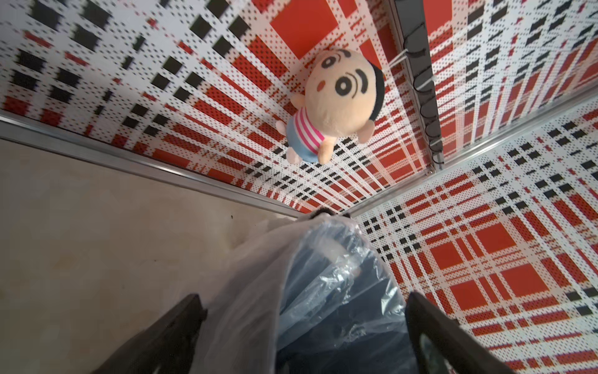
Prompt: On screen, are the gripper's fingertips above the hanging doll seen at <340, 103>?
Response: No.

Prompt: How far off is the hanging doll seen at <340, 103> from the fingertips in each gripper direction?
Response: Should be 2.0 inches right, 2.1 inches up and 8.9 inches forward.

